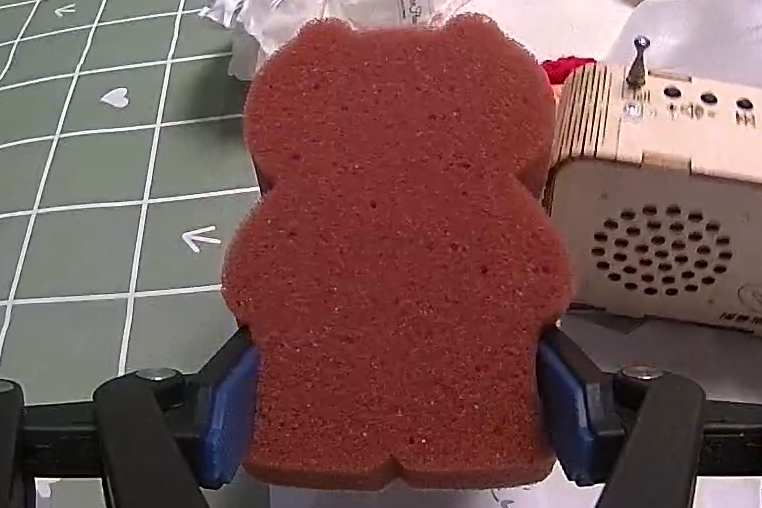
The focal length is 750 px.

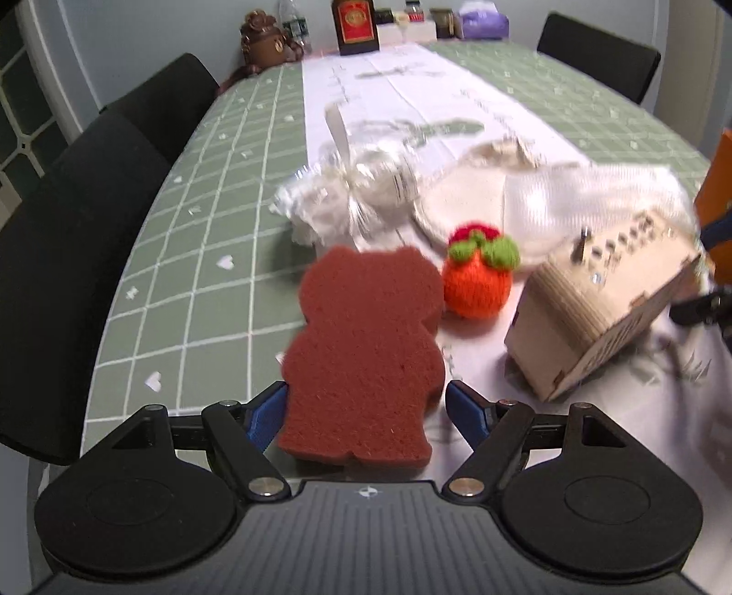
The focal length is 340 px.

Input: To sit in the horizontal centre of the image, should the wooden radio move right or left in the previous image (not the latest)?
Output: left
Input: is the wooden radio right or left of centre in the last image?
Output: right
